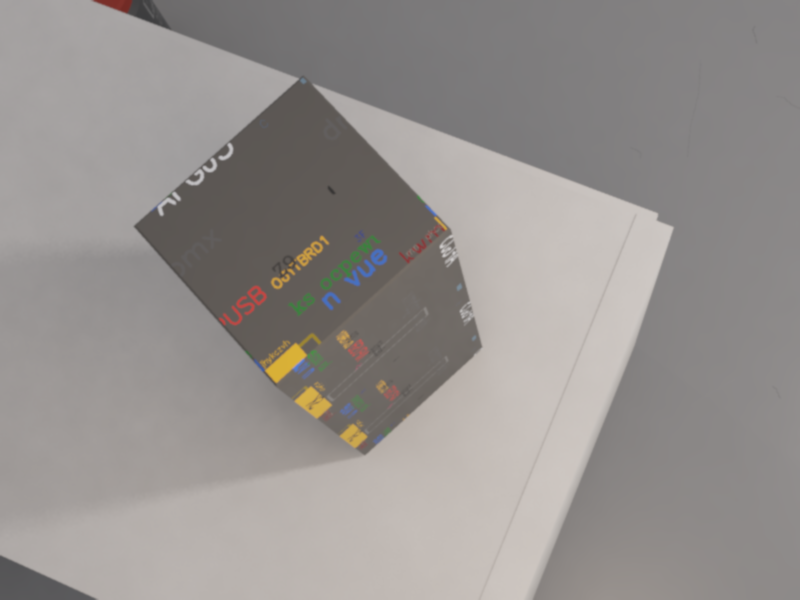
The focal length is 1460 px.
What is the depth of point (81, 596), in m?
0.964
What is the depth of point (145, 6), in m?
0.928
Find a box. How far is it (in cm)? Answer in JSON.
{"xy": [321, 267], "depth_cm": 44.2}
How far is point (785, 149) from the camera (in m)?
0.977
